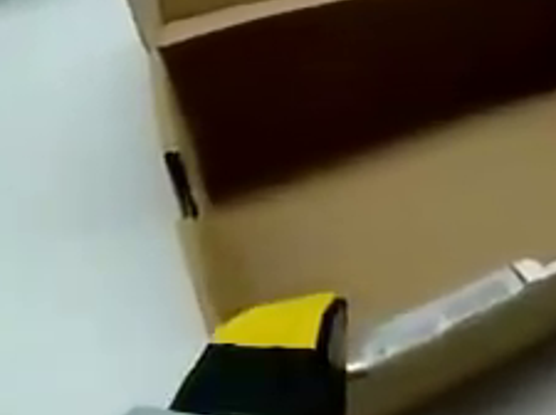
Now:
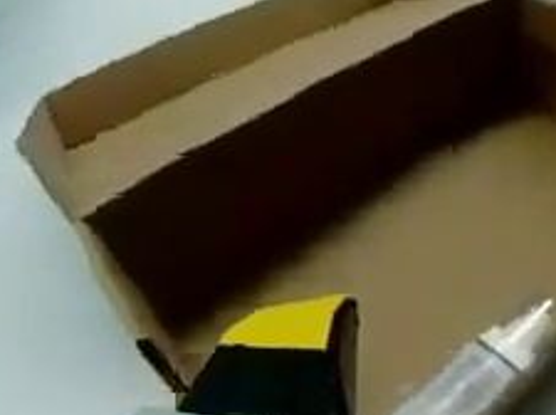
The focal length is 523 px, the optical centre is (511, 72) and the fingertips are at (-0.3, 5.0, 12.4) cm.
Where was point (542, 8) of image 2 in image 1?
out of view
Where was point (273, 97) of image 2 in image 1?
out of view
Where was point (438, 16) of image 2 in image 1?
out of view
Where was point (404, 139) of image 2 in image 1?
[491, 77]
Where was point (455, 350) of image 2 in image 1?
[486, 272]
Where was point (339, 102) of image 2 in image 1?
[437, 10]
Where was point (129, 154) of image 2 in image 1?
[221, 17]
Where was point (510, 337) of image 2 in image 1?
[544, 272]
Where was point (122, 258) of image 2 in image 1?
[186, 102]
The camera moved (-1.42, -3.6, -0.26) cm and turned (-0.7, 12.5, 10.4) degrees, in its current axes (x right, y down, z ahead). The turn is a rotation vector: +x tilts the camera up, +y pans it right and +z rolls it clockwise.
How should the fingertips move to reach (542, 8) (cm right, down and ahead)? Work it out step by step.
In image 1: out of view, so can't triangulate
Estimated depth ≈ 33.0 cm
Right of the camera = (x - centre x) * depth / focal length = (542 - 511) * 33.0 / 523 = 2.0 cm
Down from the camera = (y - centre y) * depth / focal length = (8 - 72) * 33.0 / 523 = -4.0 cm
From the fingertips = (right, down, depth) - fingertips = (2.0, -4.0, 33.0) - (-0.3, 5.0, 12.4) = (2.3, -9.0, 20.6) cm
Between the fingers? no
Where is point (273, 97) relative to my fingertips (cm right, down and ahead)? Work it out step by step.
In image 1: out of view, so can't triangulate
Estimated depth ≈ 22.7 cm
Right of the camera ≈ -11.2 cm
Down from the camera ≈ 1.2 cm
From the fingertips = (right, down, depth) - fingertips = (-11.2, 1.2, 22.7) - (-0.3, 5.0, 12.4) = (-10.9, -3.8, 10.3) cm
Between the fingers? no
